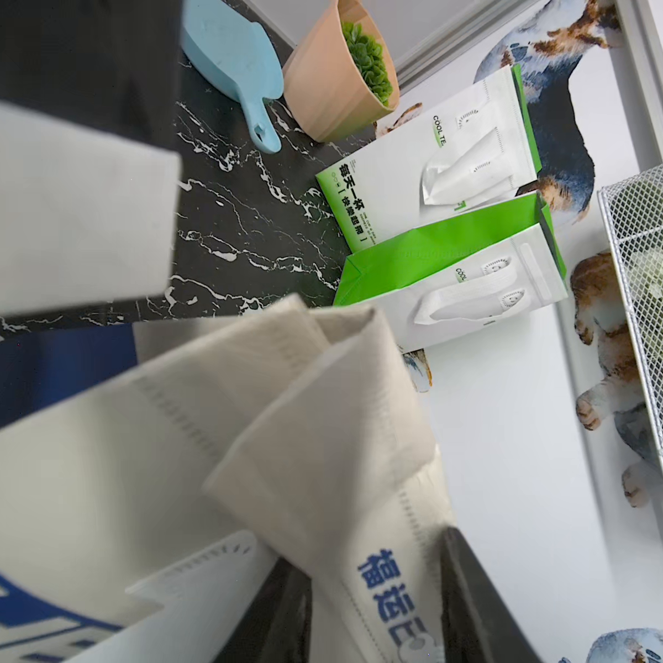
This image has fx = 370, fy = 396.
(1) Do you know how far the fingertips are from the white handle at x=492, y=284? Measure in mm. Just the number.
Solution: 337
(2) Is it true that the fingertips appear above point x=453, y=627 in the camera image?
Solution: yes
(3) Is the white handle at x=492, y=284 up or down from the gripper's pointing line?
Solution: down
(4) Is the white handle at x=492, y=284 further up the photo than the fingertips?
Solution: yes
